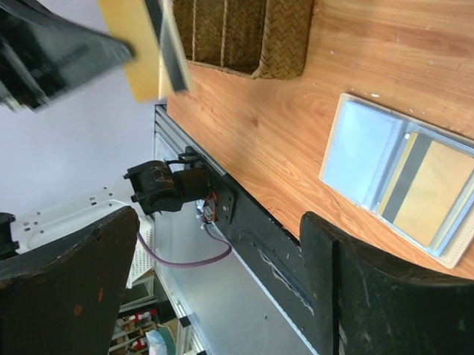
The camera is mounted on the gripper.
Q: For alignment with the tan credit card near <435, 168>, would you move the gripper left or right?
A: right
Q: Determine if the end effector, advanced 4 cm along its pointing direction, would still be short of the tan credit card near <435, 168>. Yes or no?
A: yes
